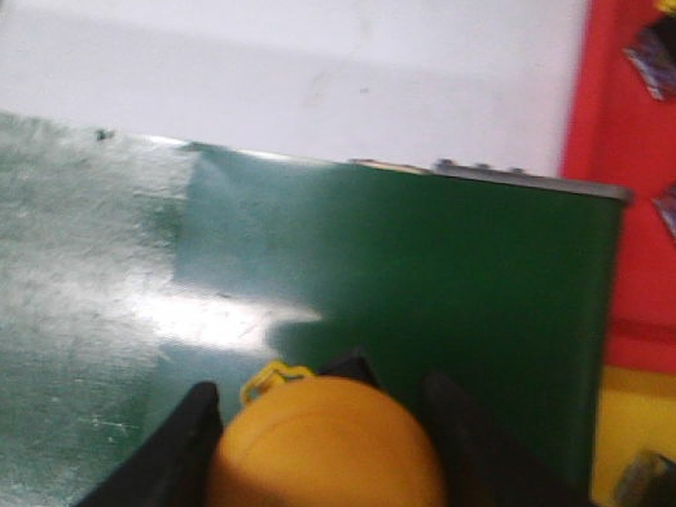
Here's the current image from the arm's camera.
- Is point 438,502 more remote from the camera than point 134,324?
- no
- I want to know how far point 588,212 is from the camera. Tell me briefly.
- Looks like 0.250 metres.
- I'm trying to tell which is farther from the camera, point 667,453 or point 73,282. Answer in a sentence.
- The farther one is point 667,453.
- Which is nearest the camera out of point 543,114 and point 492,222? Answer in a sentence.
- Pretty sure it's point 492,222.
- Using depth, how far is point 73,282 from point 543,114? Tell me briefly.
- Around 0.236 metres, point to point.
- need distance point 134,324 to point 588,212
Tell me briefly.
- ~0.179 metres
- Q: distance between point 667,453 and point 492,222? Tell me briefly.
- Roughly 0.152 metres.
